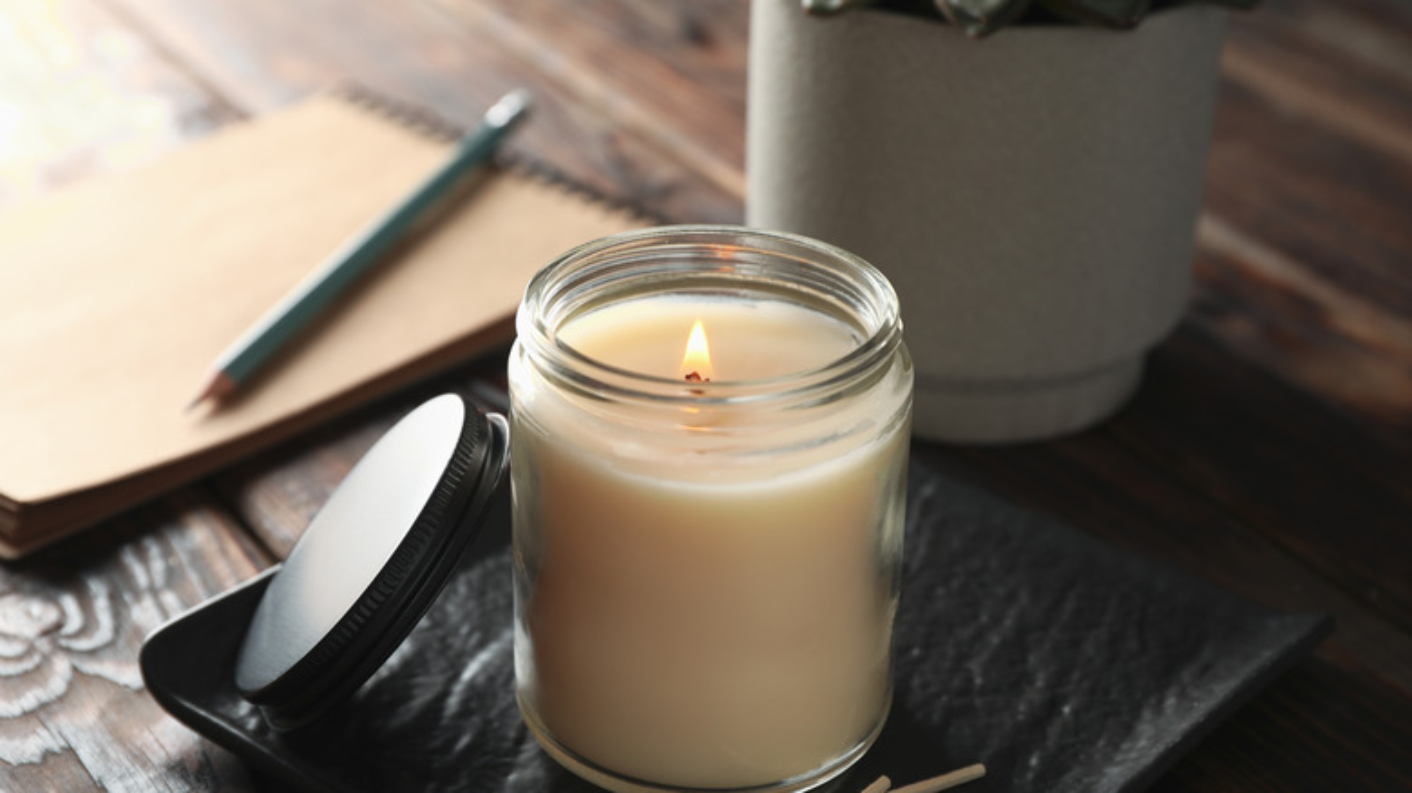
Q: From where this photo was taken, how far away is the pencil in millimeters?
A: 604
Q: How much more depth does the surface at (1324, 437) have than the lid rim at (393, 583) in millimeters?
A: 128
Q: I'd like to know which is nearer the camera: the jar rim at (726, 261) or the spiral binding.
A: jar rim
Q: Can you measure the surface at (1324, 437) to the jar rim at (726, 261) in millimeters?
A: 181
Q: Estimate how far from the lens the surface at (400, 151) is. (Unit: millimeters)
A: 682
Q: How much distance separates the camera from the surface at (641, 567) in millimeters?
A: 405
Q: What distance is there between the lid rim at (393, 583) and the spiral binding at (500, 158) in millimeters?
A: 277
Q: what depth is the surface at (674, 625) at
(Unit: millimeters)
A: 407
